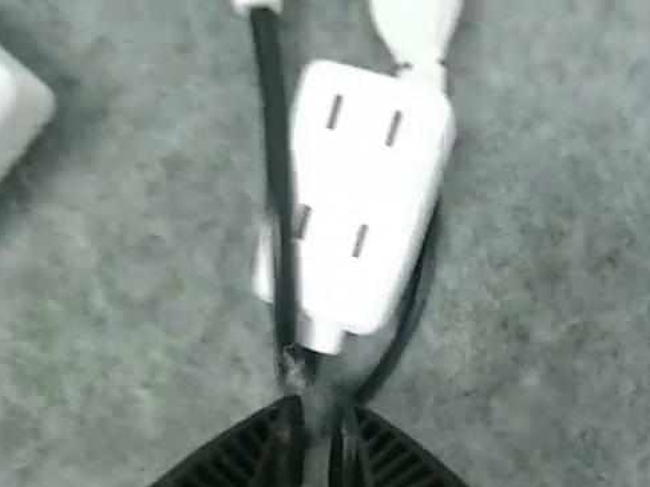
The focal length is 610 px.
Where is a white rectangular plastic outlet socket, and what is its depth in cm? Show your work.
Pixel: (373, 134)
Opposite edges: (317, 349), (385, 75)
Size in the image = √((385 − 317)² + (349 − 75)²) = 282 px
Physical size ≈ 6.0 cm
Depth = focal length × physical size / size in the image = 610 × 6.0 / 282 = 13.0 cm
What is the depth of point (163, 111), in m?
0.136
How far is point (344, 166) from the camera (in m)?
0.127
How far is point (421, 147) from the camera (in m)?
0.126
